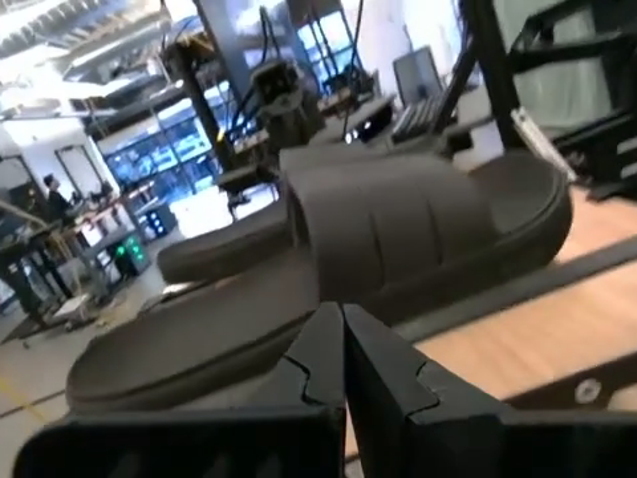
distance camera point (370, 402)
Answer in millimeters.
78 mm.
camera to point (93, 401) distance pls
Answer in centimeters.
19.1 cm.
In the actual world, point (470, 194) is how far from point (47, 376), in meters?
3.966 m.
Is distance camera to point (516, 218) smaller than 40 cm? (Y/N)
Y.
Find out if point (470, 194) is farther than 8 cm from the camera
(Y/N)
Y.
